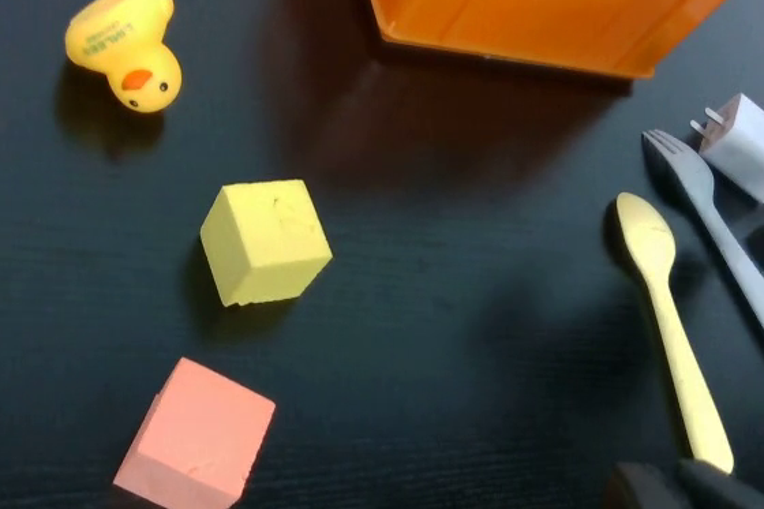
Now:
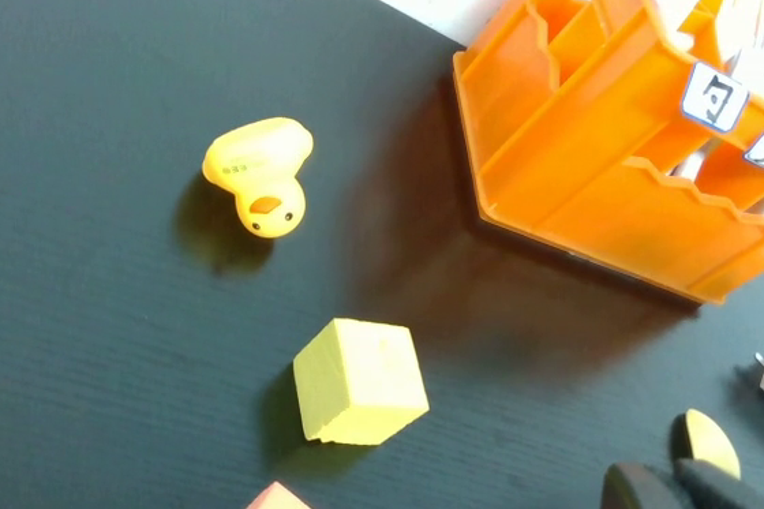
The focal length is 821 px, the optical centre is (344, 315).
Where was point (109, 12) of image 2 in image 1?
out of view
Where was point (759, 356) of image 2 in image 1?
[695, 124]
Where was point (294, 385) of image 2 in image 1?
[204, 256]
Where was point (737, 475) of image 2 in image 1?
[670, 245]
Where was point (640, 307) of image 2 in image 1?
[566, 99]
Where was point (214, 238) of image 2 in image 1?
[97, 123]
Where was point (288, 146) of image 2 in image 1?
[145, 12]
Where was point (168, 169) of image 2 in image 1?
[34, 60]
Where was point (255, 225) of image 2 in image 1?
[133, 102]
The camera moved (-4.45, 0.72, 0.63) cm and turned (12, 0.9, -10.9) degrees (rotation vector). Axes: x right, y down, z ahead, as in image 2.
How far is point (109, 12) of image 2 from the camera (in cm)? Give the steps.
In image 1: out of view, so can't triangulate
Estimated depth ≈ 39.8 cm
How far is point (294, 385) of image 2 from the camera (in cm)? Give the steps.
In image 1: (204, 256)
Lens distortion: small
Corrected for the turn = (204, 256) rotated by (-12, -0.9, 10.9) degrees = (188, 401)
Disparity in x = 188 - 294 = -106 px
Pixels from centre = 188 - 344 = -156 px
Depth = (focal length · move right - pixels from centre · move ahead) / disparity = (821 · (-4.45) - (-156) · 0.63) / (-106) = (-3653.45 - (-98.28)) / (-106) = -3555.17 / (-106) = 33.5 cm
